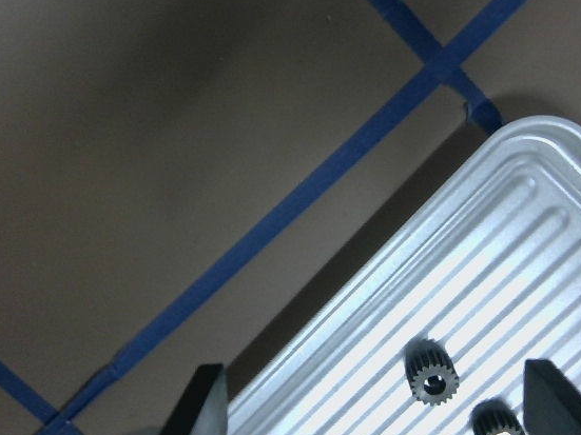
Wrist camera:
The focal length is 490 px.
From the jaws, how far left or right is the gear near x=430, y=371?
Right by 3.0 centimeters.
What's the approach-axis offset to the gear near x=430, y=371 from the fingertips?
5.2 centimeters.
